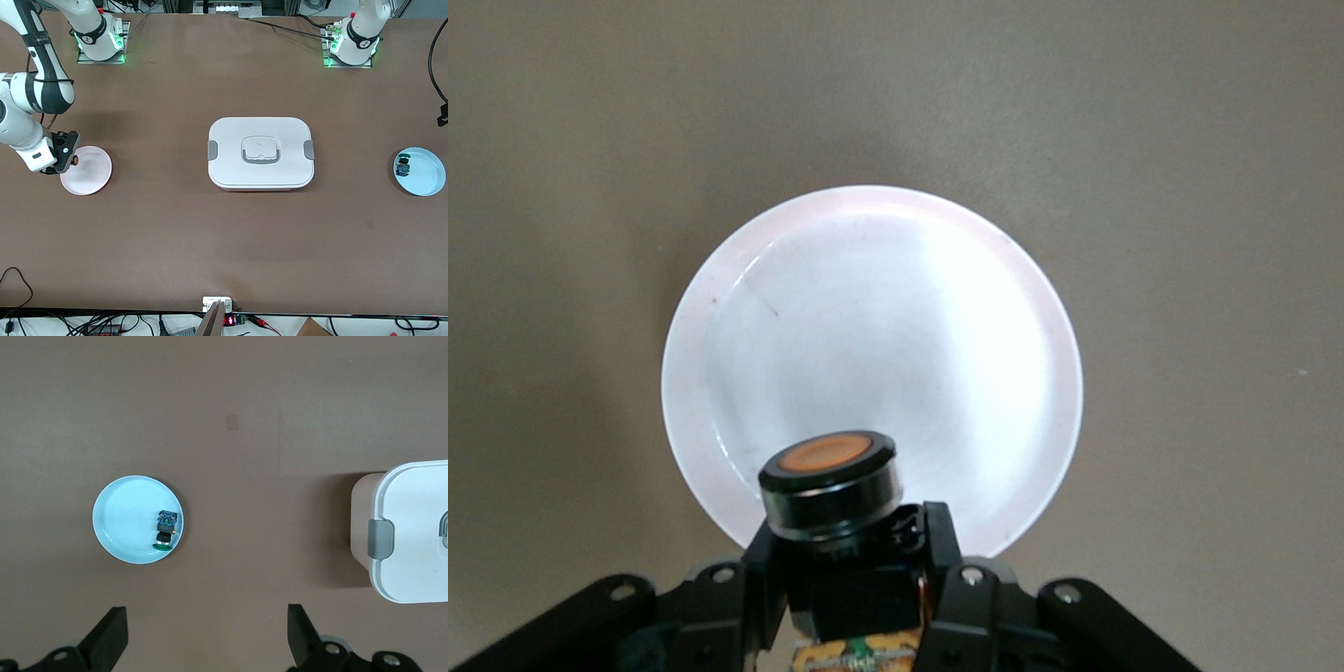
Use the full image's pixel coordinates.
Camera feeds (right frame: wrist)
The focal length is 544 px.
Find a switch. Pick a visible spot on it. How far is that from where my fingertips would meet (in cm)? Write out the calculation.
Where the fingertips would meet: at (863, 535), depth ≈ 16.4 cm
Switch: at (829, 483), depth ≈ 12.5 cm
Forward = object depth − fingertip depth = 12.5 − 16.4 = -3.9 cm
Right of the fingertips ≈ -0.5 cm
Down from the fingertips ≈ -2.6 cm
Distance = √(forward² + right² + down²) = √((-3.9)² + (-0.5)² + (-2.6)²) = 4.7 cm
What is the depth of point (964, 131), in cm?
23.5
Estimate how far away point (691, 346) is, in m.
0.246
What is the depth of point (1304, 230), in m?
0.239
